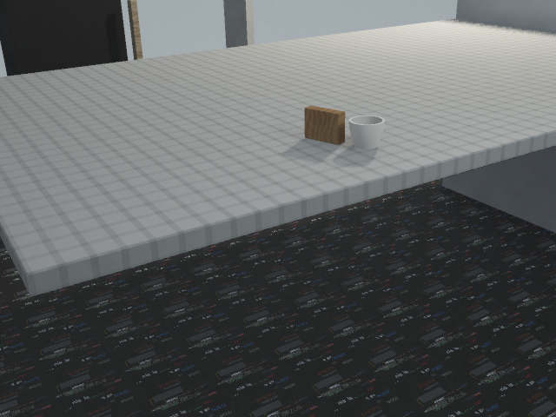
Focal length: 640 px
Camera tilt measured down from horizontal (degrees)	24°
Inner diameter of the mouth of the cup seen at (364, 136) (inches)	2.0 inches
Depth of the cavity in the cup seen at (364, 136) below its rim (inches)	1.6 inches
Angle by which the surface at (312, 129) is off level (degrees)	90°
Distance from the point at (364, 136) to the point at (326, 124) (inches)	3.0 inches
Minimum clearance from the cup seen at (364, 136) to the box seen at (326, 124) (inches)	0.4 inches
